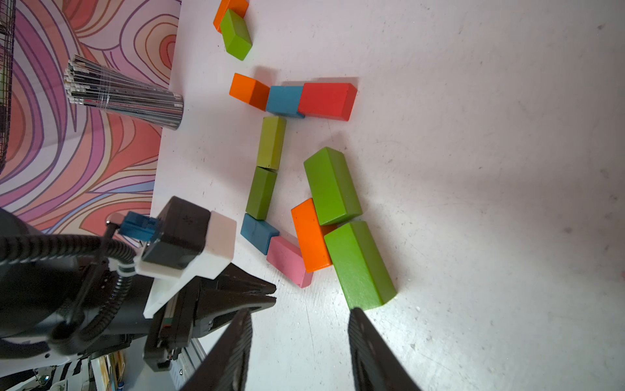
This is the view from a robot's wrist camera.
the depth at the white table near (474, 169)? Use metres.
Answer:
It's about 0.15 m away.
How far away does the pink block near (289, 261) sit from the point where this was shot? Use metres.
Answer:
0.24 m.
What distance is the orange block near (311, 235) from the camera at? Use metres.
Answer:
Around 0.20 m.
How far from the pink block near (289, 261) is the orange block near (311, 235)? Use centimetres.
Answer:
5 cm
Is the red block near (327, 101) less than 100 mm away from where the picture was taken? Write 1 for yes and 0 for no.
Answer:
0
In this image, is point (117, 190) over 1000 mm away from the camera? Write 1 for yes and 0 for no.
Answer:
0
